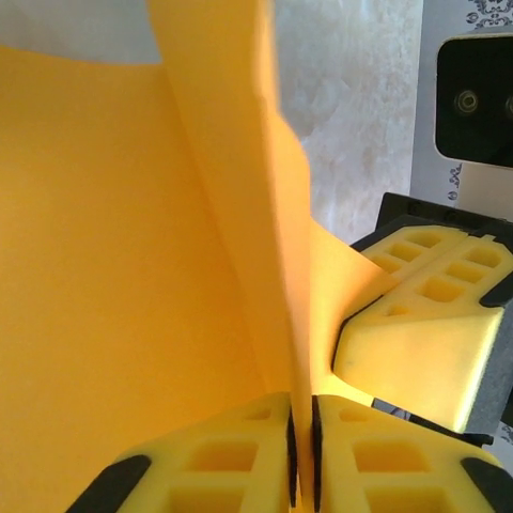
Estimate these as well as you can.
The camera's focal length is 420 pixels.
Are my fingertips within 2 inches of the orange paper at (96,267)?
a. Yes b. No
b
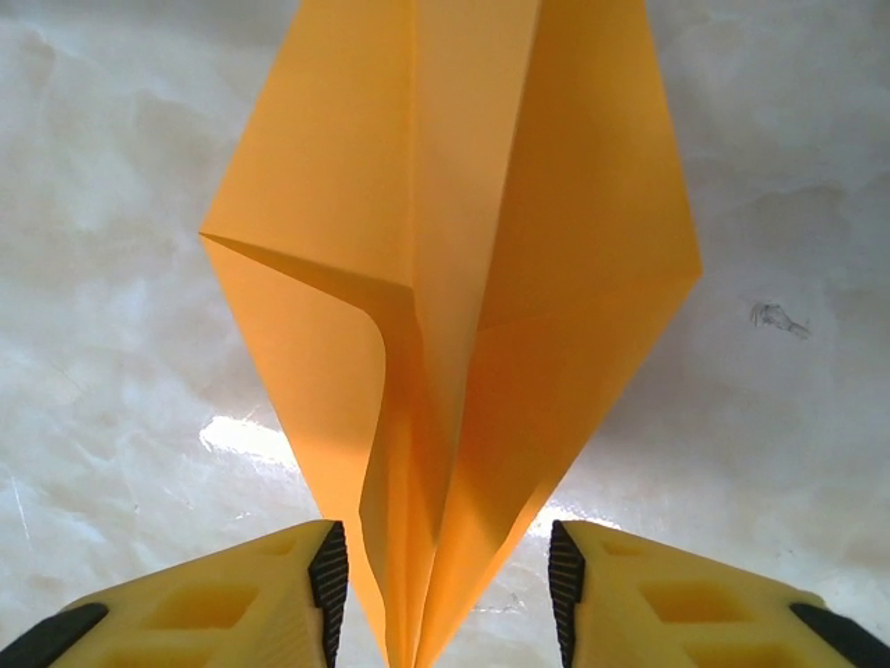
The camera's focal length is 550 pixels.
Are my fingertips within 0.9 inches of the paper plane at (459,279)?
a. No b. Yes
a
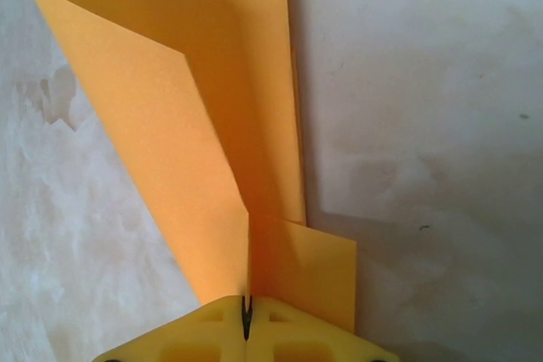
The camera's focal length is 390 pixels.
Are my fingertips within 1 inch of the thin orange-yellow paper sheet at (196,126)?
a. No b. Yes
a
